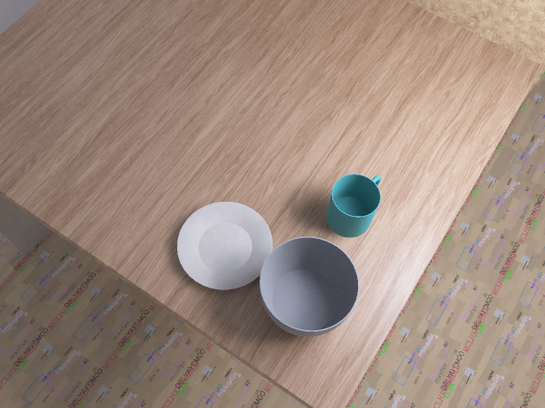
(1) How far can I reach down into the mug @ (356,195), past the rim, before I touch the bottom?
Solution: 91 mm
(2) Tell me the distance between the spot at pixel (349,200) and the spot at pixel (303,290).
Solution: 221 mm
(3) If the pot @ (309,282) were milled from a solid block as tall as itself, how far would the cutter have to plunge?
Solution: 103 mm
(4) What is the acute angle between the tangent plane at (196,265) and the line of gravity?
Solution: 69°
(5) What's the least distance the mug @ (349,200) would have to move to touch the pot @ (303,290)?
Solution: 68 mm
